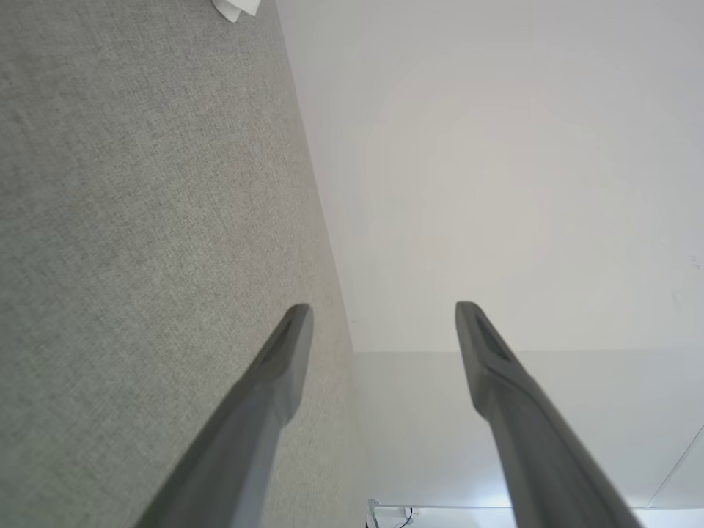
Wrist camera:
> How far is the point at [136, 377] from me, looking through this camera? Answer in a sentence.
The camera is separated from the point at [136, 377] by 14.9 centimetres.
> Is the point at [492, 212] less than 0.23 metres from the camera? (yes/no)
No
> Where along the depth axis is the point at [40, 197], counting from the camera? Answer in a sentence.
From the viewpoint of this photo, the point at [40, 197] is 12.0 centimetres away.
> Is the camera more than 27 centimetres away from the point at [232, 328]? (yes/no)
No
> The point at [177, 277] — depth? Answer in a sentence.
The point at [177, 277] sits 17.2 centimetres from the camera.
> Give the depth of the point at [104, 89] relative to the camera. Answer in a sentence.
The point at [104, 89] has a depth from the camera of 14.2 centimetres.
